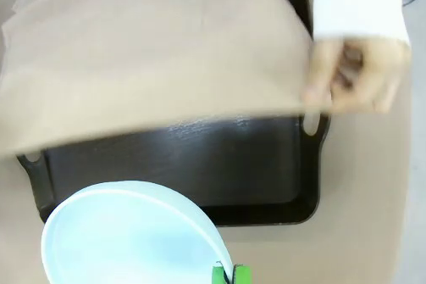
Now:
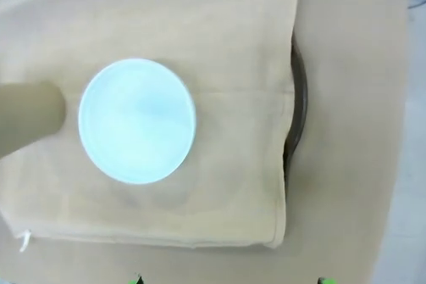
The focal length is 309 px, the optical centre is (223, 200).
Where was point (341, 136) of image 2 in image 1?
[359, 126]
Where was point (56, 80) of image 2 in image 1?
hidden
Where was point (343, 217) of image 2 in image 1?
[367, 198]
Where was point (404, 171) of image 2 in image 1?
[410, 164]
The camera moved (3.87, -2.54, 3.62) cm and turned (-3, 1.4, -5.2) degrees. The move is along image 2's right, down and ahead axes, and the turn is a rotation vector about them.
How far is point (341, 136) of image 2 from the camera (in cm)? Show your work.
Same point in image 1: (359, 126)
Lens distortion: too large to triangulate
Depth: about 29.7 cm
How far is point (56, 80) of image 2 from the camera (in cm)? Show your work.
Same point in image 1: hidden, so can't triangulate
Depth: about 30.5 cm
